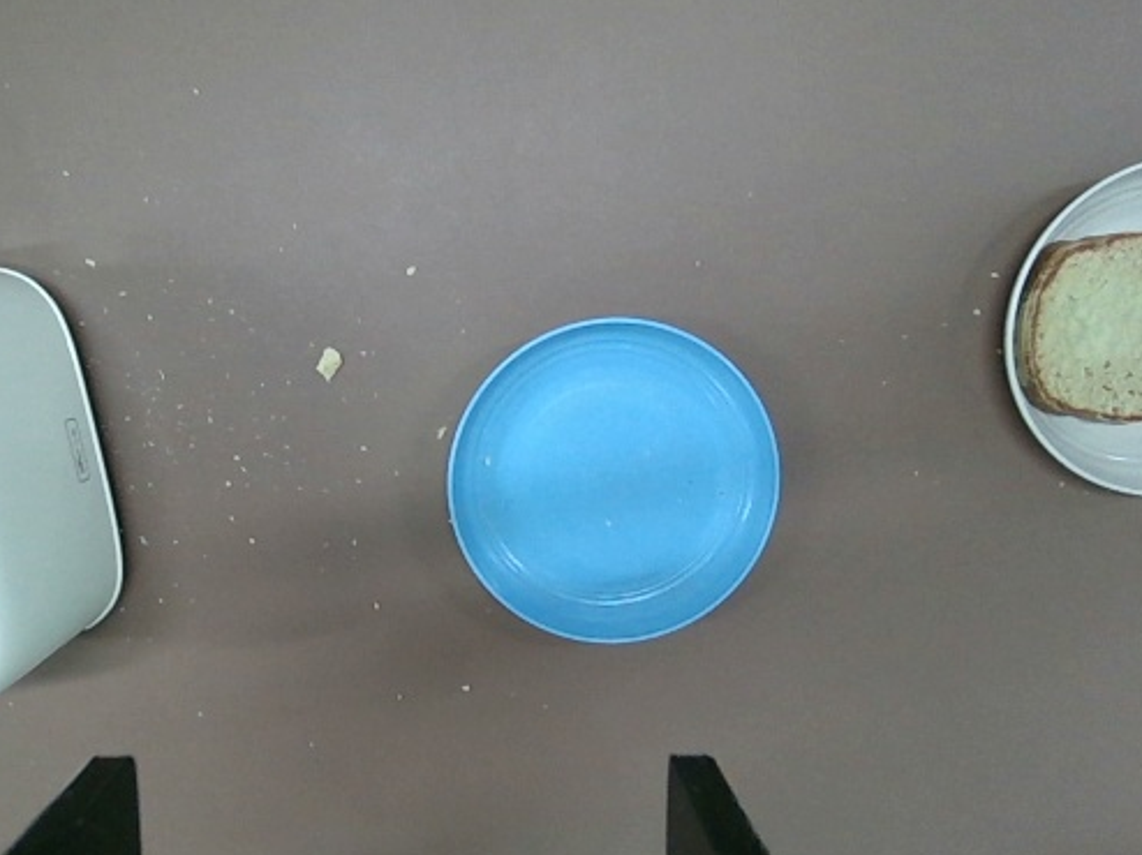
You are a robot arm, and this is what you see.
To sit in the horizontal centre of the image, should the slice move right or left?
Left.
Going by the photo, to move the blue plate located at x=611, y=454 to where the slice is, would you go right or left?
Right.
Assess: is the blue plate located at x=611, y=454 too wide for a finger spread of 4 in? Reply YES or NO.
YES.
